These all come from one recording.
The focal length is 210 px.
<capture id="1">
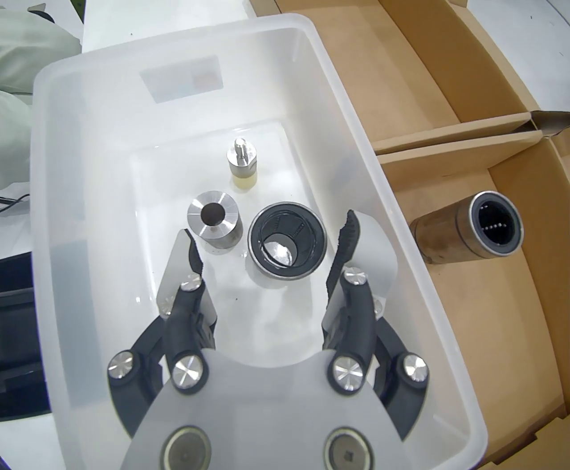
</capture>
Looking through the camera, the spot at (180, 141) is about two hundred twenty-seven millimetres away.
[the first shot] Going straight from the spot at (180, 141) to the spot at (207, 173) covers forty-nine millimetres.
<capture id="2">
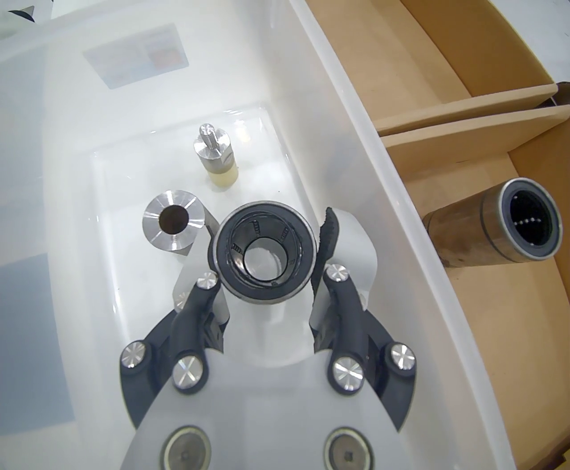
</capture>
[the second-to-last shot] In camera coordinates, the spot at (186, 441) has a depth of forty-five millimetres.
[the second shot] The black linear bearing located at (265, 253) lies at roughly one hundred seventy-six millimetres from the camera.
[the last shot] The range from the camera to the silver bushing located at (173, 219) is one hundred thirty-three millimetres.
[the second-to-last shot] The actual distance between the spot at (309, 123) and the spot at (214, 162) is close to one hundred five millimetres.
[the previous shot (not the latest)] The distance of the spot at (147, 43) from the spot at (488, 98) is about three hundred thirty-nine millimetres.
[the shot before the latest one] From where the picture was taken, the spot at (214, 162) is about two hundred twenty-five millimetres away.
